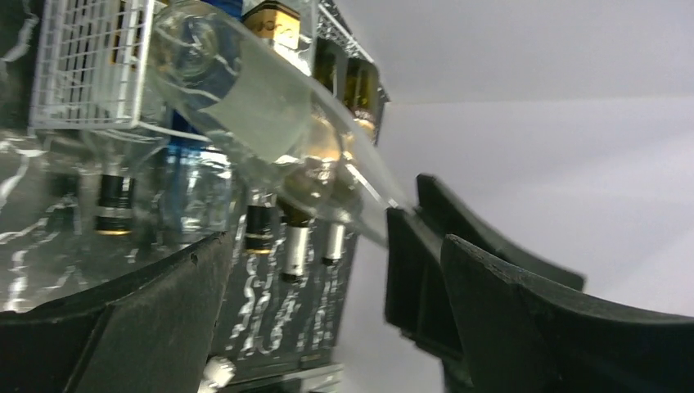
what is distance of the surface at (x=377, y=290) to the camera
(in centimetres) approximately 89.8 cm
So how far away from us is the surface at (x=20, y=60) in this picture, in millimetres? approximately 293 mm
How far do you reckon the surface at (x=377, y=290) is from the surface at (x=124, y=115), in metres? approximately 0.756 m
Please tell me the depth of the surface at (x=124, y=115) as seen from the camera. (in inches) approximately 9.6 in
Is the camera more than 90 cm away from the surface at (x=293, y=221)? no
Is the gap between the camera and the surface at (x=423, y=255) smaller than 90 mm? no
